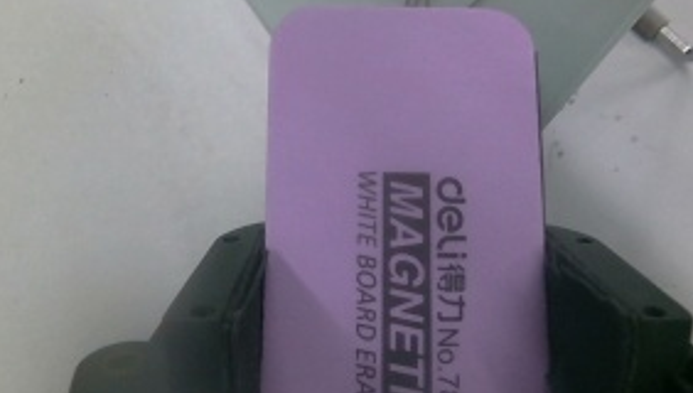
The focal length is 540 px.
From where this photo was taken, how far away is the spot at column 298, row 153 in cm?
Answer: about 8.6 cm
What depth would a depth sensor at the camera report for the eraser at column 404, row 268 in cm?
Answer: about 8.1 cm
Farther one, the spot at column 519, row 354 or the spot at column 148, row 153?
Answer: the spot at column 148, row 153
Where along the depth axis is the spot at column 25, row 70, counting from the camera in cm?
Answer: about 21.2 cm
Need to know if the spot at column 512, row 357 is further from the camera than the spot at column 8, row 234.
Answer: nope
Please determine how far apart the spot at column 298, row 153 and the spot at column 418, row 239 are. In cm, please.
Answer: about 2.3 cm
Is the spot at column 418, row 239 at less than 6 cm from the camera?
Answer: nope
